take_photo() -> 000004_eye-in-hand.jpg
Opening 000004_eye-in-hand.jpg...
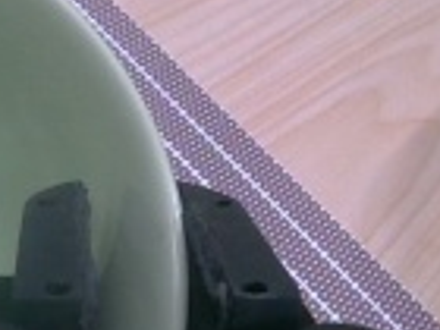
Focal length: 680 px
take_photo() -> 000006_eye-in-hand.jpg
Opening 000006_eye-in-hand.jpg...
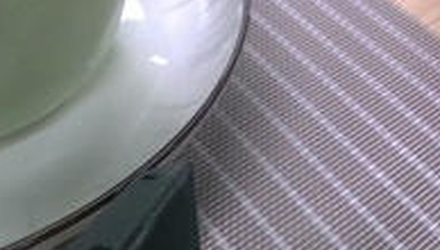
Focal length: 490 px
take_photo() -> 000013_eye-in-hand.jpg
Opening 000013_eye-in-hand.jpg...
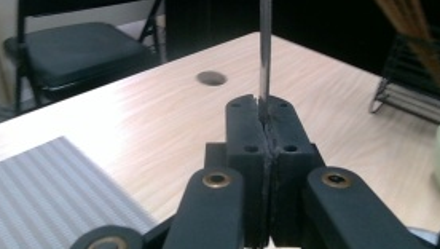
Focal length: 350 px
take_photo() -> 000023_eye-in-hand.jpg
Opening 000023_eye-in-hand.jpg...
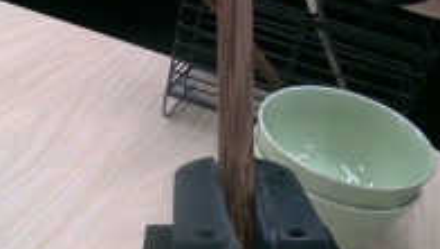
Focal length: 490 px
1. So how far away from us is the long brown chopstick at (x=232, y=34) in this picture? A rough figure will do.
around 10 cm
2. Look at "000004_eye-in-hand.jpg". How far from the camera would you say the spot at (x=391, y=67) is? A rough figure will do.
around 26 cm
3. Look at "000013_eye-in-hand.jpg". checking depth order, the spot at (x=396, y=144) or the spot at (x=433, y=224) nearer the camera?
the spot at (x=433, y=224)
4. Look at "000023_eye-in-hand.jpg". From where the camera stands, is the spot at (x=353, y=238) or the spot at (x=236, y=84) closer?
the spot at (x=236, y=84)
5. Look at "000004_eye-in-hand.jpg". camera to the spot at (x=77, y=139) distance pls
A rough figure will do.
around 11 cm
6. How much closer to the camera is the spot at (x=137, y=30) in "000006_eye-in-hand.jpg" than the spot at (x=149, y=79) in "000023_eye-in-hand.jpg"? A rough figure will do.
35 cm
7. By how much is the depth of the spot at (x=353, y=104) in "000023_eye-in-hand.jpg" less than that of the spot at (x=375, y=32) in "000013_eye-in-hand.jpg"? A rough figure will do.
76 cm
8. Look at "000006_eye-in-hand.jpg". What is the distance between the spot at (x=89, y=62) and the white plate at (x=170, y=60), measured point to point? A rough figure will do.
around 3 cm
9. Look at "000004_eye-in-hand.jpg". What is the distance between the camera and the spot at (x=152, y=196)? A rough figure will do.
around 9 cm
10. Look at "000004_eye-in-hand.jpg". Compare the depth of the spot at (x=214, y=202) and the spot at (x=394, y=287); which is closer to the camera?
the spot at (x=214, y=202)
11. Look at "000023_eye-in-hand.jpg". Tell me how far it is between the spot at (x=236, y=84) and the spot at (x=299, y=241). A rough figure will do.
around 4 cm
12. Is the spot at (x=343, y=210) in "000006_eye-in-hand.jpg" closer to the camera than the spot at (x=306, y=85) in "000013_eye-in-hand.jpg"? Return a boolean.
true
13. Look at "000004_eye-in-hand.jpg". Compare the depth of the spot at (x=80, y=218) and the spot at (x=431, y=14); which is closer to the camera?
the spot at (x=80, y=218)
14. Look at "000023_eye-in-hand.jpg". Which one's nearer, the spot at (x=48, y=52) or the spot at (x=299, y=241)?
the spot at (x=299, y=241)
